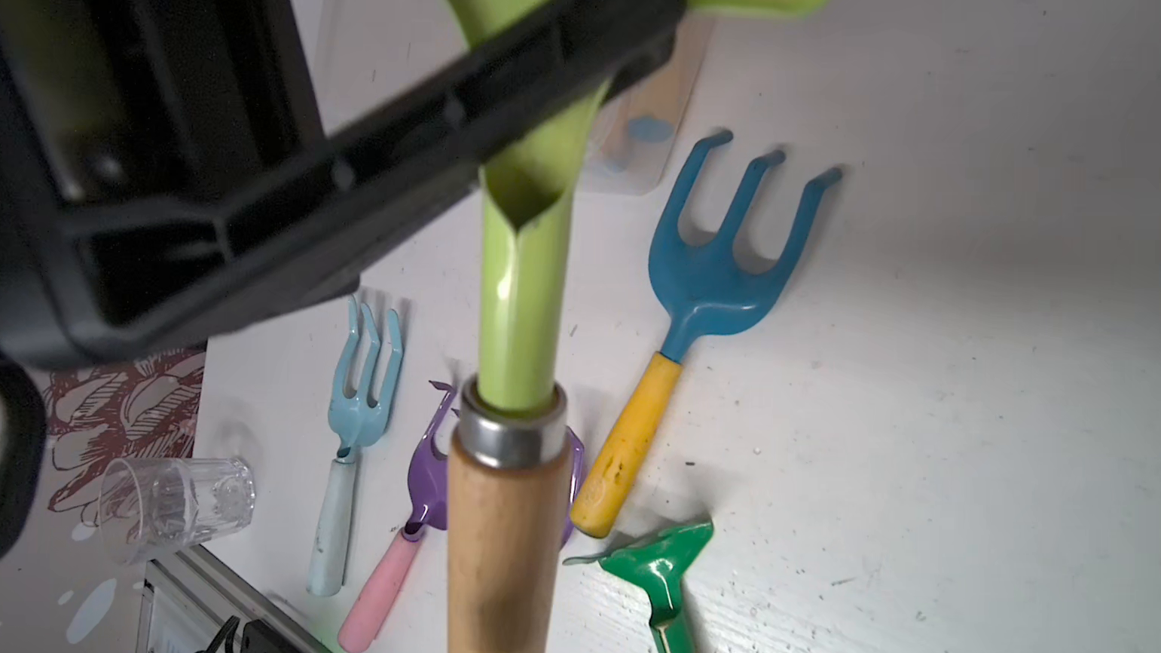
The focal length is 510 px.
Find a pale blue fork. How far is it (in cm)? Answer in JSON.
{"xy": [356, 416], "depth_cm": 39.4}
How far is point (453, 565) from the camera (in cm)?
10.4
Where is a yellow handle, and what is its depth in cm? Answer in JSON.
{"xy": [627, 445], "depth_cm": 27.0}
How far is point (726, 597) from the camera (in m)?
0.265
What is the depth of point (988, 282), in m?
0.216
